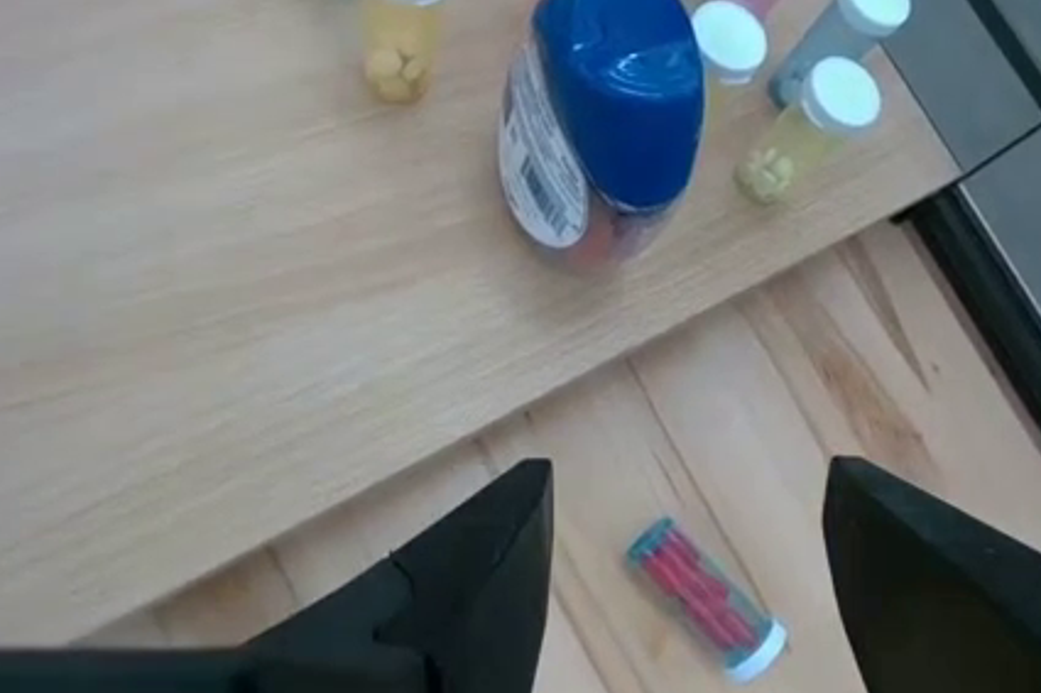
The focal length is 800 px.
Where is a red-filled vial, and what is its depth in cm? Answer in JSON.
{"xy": [699, 593], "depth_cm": 29.5}
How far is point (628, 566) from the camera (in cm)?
30.6
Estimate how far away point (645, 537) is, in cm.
30.2
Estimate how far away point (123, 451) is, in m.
0.224
